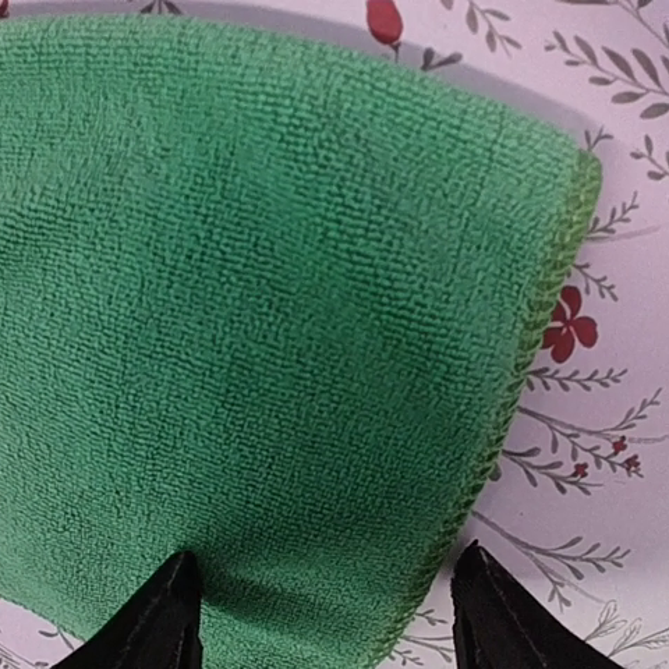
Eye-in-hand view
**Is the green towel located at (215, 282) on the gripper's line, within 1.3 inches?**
no

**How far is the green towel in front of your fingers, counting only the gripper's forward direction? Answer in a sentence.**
It's 0.5 inches.

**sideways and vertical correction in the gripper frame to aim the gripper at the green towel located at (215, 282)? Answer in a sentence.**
It's 0.7 inches to the left and 2.4 inches up in the gripper's frame.

